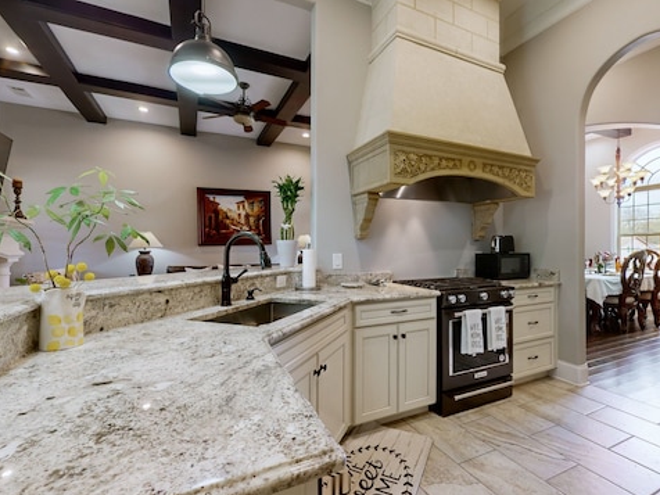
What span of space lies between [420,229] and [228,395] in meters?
2.65

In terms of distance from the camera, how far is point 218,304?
1.91 meters

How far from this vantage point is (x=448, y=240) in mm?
3242

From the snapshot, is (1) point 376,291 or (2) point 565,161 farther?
(2) point 565,161

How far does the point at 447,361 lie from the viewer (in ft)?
7.61

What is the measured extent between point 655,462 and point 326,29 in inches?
148

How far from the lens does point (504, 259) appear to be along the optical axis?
2986mm

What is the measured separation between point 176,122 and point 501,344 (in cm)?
579

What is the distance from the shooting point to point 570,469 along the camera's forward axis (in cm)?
174

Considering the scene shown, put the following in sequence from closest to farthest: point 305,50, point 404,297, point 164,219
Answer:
point 404,297 → point 305,50 → point 164,219

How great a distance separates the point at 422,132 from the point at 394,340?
158cm

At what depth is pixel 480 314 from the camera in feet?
7.84

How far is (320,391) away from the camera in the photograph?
1.76 meters

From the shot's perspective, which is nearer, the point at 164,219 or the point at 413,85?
the point at 413,85

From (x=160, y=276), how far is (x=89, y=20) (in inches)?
99.8

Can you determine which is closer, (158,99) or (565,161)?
(565,161)

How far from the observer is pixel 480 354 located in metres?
2.42

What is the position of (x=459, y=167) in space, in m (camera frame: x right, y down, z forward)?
(1.06, -0.65, 2.52)

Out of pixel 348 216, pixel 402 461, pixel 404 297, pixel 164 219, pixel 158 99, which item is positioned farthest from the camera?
pixel 164 219

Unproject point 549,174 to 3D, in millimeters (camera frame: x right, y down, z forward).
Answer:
(2163, -719, 3002)

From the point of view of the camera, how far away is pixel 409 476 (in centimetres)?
175

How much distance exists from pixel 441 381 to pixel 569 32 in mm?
3381

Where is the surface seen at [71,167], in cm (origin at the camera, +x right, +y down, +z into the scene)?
(-391, -123, 516)
